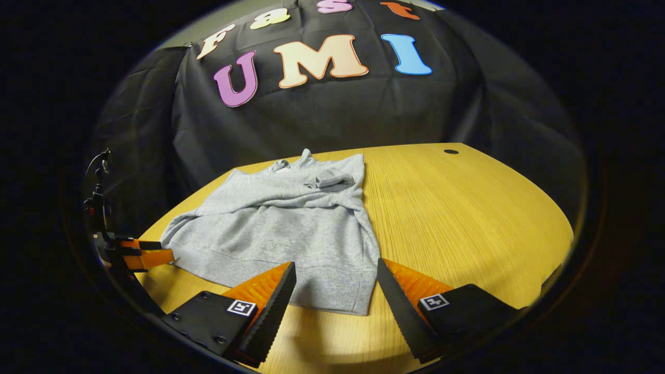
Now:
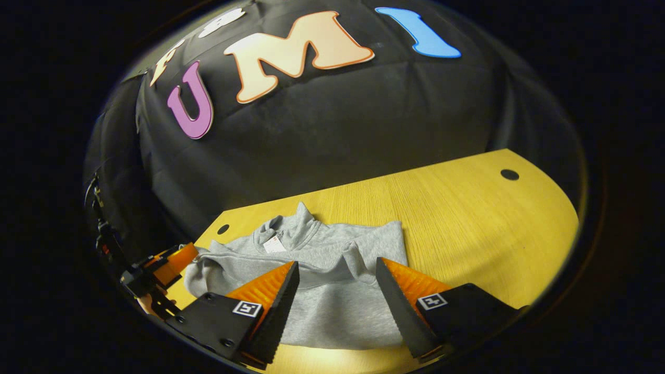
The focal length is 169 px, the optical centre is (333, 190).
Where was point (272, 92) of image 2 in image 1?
[302, 85]
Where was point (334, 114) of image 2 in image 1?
[336, 105]
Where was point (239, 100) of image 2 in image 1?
[280, 85]
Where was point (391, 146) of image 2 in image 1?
[368, 129]
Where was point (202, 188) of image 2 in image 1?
[222, 146]
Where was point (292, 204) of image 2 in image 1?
[295, 159]
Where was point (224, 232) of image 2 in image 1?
hidden
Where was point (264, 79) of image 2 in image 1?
[299, 76]
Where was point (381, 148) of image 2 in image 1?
[362, 129]
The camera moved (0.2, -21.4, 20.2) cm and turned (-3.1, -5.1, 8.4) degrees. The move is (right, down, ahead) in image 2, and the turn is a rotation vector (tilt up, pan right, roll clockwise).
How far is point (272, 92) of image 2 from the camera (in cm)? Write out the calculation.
Match in image 1: (302, 85)
Lens distortion: too large to triangulate
Depth ~ 34.5 cm
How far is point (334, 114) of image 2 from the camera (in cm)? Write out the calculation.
Match in image 1: (336, 105)
Lens distortion: too large to triangulate
Depth ~ 38.0 cm
